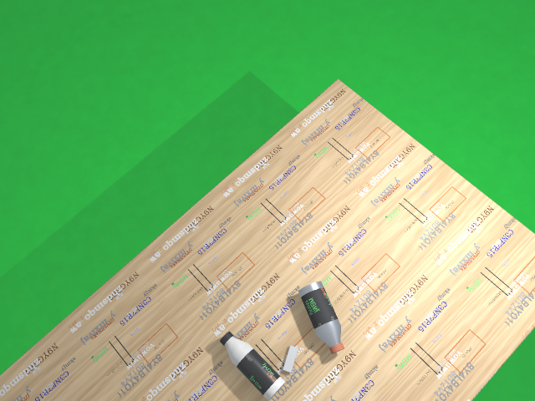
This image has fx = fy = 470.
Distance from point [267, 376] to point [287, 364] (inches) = 2.5
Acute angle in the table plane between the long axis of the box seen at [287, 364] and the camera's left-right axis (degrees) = 71
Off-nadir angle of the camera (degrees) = 22
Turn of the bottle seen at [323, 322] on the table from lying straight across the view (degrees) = 68
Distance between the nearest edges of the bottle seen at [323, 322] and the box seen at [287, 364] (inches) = 1.9
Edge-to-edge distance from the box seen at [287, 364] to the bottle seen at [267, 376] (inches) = 0.6
